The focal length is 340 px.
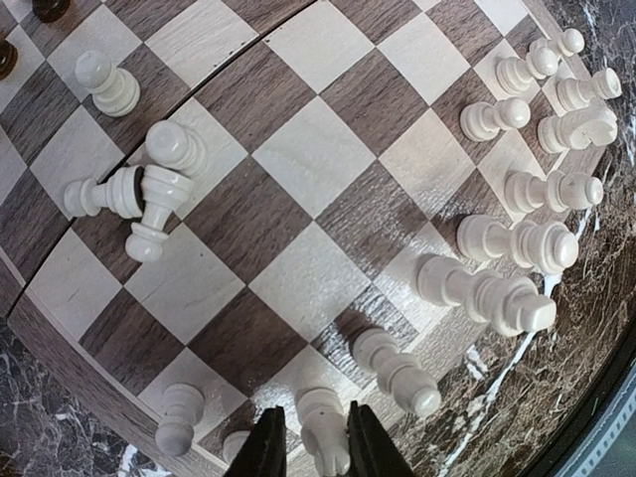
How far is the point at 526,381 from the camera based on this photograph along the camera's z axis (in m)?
0.166

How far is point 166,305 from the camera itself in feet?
0.347

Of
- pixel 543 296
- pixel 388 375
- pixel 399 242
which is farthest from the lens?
pixel 399 242

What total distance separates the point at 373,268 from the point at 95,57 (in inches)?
4.32

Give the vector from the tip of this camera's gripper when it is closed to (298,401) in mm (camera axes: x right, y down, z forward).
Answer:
(-6, 5, 22)

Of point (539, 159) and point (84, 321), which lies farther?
point (539, 159)

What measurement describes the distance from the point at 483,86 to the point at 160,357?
16.2cm

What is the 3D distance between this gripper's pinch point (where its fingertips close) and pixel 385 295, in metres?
0.049

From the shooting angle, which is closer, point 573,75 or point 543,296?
point 543,296

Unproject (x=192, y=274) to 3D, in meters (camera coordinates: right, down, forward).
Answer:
(-0.038, 0.011, 0.106)

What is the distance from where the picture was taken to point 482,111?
10.8 centimetres

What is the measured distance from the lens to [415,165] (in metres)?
0.116

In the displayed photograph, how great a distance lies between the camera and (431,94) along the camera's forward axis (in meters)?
0.115

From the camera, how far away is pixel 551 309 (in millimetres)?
68

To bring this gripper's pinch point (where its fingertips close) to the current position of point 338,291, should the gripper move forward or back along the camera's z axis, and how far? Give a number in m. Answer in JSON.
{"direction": "forward", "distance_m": 0.023}

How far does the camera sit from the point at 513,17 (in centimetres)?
11.9

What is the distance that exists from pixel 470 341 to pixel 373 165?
82mm

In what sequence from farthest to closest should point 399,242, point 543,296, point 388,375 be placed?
1. point 399,242
2. point 388,375
3. point 543,296

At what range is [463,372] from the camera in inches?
6.15

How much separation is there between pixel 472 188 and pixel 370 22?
7.4 centimetres

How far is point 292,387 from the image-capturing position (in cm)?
11.5

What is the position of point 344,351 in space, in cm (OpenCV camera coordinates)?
(1.3, 4.0, 11.8)

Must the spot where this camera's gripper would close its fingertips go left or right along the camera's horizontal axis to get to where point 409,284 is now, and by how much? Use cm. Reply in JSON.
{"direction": "right", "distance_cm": 3.4}

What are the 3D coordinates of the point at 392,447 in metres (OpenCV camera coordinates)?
(0.019, 0.048, 0.068)

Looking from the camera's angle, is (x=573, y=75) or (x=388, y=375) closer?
(x=388, y=375)

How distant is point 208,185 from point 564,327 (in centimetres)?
21.6

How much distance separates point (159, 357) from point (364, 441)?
7.4cm
